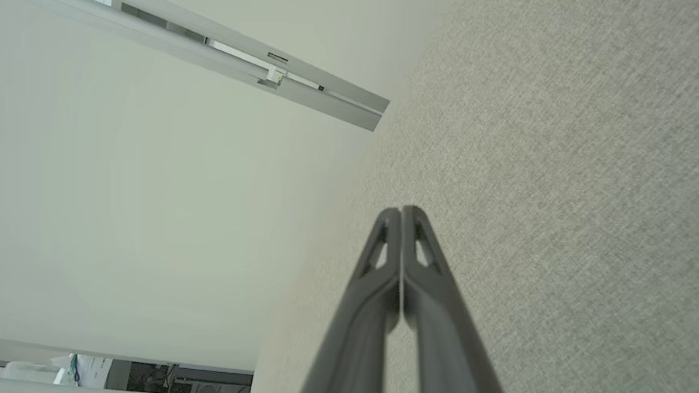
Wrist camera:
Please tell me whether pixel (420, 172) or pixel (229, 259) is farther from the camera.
pixel (229, 259)
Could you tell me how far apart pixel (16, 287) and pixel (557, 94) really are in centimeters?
128.0
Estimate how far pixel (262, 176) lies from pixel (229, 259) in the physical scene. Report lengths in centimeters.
27.4
